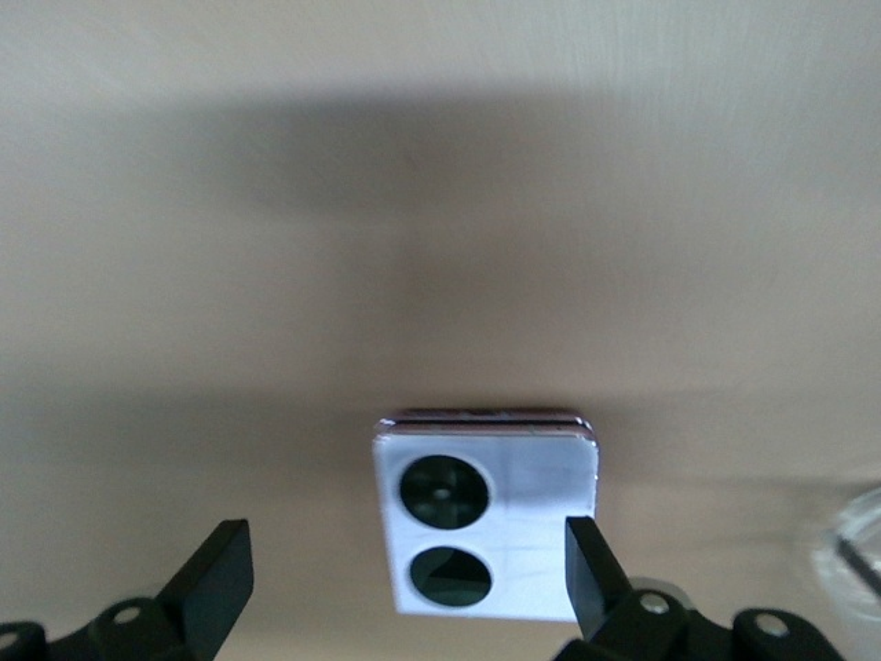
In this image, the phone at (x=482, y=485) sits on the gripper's right.
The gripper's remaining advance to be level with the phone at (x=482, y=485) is 19 millimeters.
